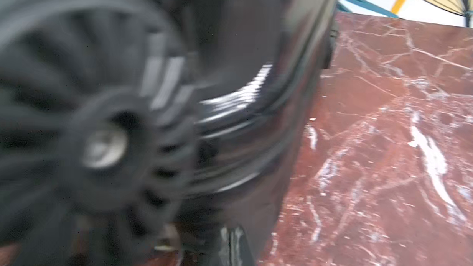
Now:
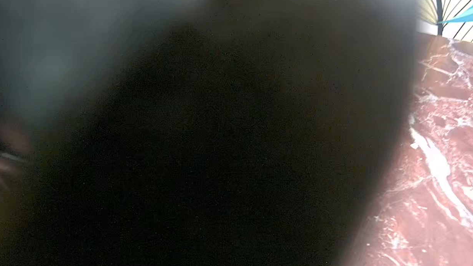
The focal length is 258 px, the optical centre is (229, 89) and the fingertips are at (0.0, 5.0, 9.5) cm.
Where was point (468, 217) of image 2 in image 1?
[457, 215]
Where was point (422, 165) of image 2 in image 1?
[417, 164]
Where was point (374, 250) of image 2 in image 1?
[352, 243]
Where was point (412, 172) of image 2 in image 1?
[405, 170]
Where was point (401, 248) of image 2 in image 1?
[379, 242]
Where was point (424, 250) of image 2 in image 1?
[403, 245]
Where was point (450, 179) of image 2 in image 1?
[445, 178]
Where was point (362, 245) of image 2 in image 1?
[340, 238]
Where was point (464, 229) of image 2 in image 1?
[450, 226]
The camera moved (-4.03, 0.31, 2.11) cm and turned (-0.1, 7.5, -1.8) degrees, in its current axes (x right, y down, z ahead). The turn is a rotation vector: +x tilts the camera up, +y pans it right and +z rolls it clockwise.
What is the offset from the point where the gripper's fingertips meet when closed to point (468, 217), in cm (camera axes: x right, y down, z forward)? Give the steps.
Match in image 1: (457, 215)
Lens distortion: small
Without the rotation = (457, 215) rotated by (0.1, -7.5, 1.8) degrees = (399, 208)
Disparity in x = 399 - 468 = -69 px
Pixels from centre = 399 - 229 = 170 px
Depth = (focal length * move right - pixels from centre * move ahead) / disparity = (258 * (-4.03) - 170 * 2.11) / (-69) = (-1039.74 - 358.7) / (-69) = -1398.44 / (-69) = 20.3 cm
Right of the camera: about 18.9 cm
Down from the camera: about 9.5 cm
From the fingertips = (right, down, depth) - fingertips = (18.9, 9.5, 20.3) - (0.0, 5.0, 9.5) = (18.9, 4.5, 10.8) cm
Between the fingers? no
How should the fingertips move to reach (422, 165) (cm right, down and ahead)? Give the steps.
Match in image 1: (417, 164)
Lens distortion: small
Without the rotation = (417, 164) rotated by (0.1, -7.5, 1.8) degrees = (367, 162)
Disparity in x = 367 - 422 = -55 px
Pixels from centre = 367 - 229 = 138 px
Depth = (focal length * move right - pixels from centre * move ahead) / disparity = (258 * (-4.03) - 138 * 2.11) / (-55) = (-1039.74 - 291.18) / (-55) = -1330.92 / (-55) = 24.2 cm
Right of the camera: about 18.1 cm
Down from the camera: about 6.8 cm
From the fingertips = (right, down, depth) - fingertips = (18.1, 6.8, 24.2) - (0.0, 5.0, 9.5) = (18.1, 1.8, 14.7) cm
Between the fingers? no
